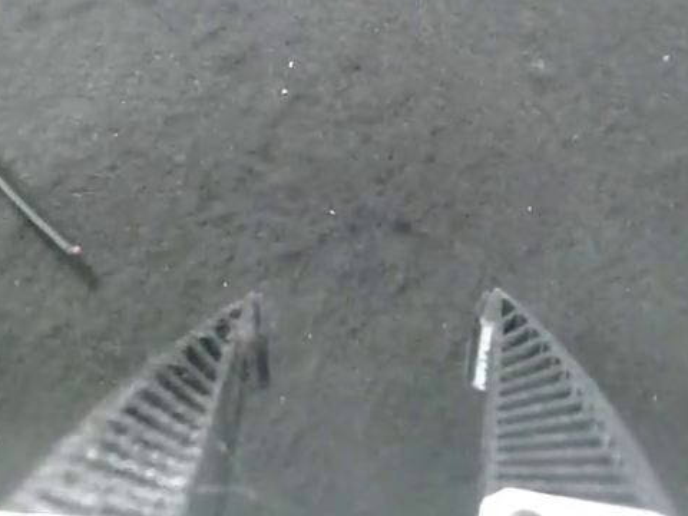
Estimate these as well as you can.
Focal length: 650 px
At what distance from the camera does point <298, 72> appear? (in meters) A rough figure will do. 0.21
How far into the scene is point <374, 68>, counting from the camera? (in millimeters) 208
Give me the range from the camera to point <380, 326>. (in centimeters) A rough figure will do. 18
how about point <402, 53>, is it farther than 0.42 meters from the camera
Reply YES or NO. NO
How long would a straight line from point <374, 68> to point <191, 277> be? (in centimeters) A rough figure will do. 9
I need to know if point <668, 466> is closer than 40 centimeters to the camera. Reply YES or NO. YES
